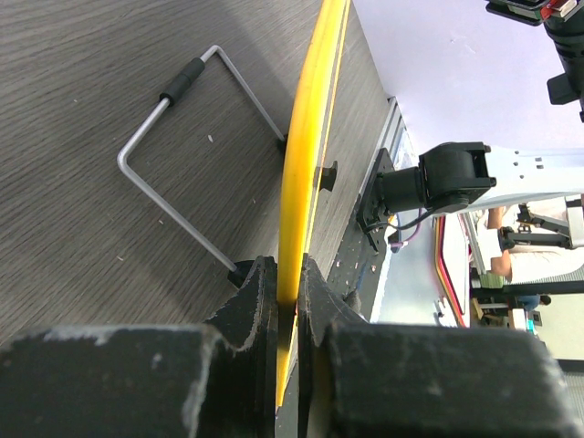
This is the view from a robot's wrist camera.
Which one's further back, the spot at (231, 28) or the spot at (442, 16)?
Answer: the spot at (442, 16)
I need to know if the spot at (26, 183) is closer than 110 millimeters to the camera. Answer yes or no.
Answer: no
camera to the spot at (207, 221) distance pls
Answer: about 253 millimeters
